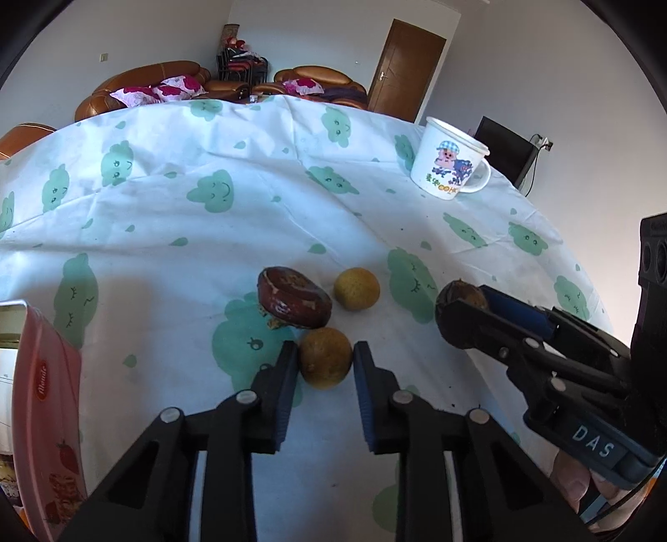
the small yellow-brown fruit at (325, 350) est. width (inches) ... 0.9
